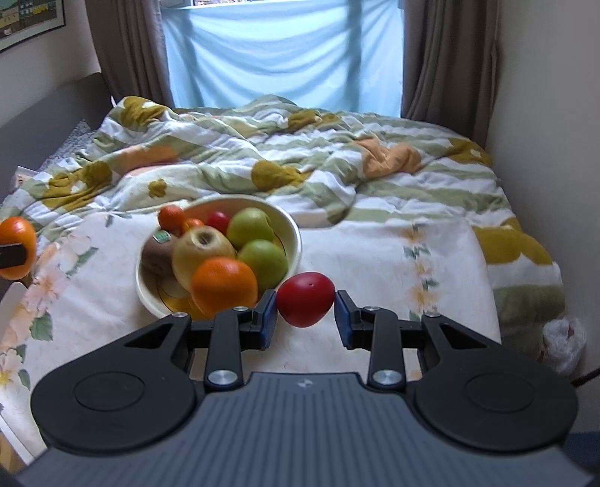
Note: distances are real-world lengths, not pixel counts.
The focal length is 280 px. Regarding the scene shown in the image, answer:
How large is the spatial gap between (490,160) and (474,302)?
879mm

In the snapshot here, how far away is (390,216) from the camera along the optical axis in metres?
0.640

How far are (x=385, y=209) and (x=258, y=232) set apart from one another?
18.33 inches

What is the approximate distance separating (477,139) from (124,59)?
6.150 feet

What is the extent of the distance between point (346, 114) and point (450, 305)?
977 millimetres

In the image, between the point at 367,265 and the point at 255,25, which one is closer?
the point at 367,265

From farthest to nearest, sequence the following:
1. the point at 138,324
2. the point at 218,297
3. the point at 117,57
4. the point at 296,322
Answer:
the point at 117,57, the point at 138,324, the point at 218,297, the point at 296,322

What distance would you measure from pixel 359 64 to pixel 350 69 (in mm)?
57

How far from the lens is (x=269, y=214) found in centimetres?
34.8

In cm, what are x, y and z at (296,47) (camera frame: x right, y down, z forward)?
(-3.5, -92.1, 119.3)

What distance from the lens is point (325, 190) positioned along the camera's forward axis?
636 mm

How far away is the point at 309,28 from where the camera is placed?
43.92 inches

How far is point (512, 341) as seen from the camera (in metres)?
0.399

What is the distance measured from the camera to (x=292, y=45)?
1.188 m

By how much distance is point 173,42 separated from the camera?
120.0 centimetres

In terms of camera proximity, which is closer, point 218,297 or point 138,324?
point 218,297

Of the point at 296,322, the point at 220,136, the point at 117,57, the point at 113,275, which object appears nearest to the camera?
the point at 296,322

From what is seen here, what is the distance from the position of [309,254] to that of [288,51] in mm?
1289

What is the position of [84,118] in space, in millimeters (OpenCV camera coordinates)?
(-1207, -613, 1091)

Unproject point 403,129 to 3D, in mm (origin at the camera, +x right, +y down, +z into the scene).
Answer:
(399, -405, 1020)

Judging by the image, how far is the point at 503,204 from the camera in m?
0.637

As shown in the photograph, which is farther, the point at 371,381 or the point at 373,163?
the point at 373,163

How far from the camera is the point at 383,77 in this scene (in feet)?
4.060
